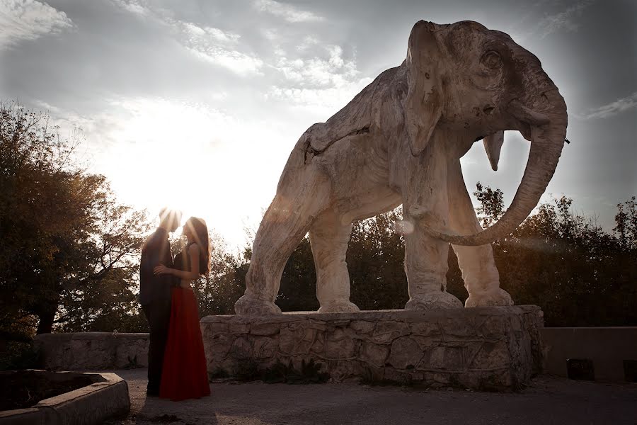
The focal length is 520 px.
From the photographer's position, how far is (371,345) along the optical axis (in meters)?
4.88

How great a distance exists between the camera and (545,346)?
5.31 metres

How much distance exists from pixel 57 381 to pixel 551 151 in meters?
4.37

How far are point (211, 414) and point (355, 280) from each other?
11839mm

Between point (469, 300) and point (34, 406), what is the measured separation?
161 inches

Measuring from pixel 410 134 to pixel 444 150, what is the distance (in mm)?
494

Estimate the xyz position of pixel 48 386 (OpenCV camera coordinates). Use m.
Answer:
(-1.85, 1.19, 3.54)

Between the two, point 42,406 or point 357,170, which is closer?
point 42,406

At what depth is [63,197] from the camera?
1655 centimetres

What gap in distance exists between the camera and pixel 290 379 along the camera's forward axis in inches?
204

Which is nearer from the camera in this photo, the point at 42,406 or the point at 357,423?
the point at 42,406

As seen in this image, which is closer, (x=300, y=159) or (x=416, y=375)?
(x=416, y=375)

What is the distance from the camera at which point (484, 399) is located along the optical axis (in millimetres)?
3889

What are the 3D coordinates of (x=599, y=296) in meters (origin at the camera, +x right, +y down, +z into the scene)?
(6.04, 1.81, 11.11)

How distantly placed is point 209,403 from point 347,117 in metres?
3.44

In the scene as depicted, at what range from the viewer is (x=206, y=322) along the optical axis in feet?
19.5

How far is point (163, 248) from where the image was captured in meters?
4.88

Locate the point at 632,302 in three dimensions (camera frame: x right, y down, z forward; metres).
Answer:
(6.29, 1.81, 10.34)

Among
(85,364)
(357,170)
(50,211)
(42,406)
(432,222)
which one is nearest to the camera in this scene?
(42,406)

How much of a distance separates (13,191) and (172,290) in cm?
1259

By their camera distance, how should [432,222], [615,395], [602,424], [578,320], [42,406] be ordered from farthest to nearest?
1. [578,320]
2. [432,222]
3. [615,395]
4. [602,424]
5. [42,406]

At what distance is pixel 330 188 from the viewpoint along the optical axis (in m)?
6.19

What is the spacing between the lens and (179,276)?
4812mm
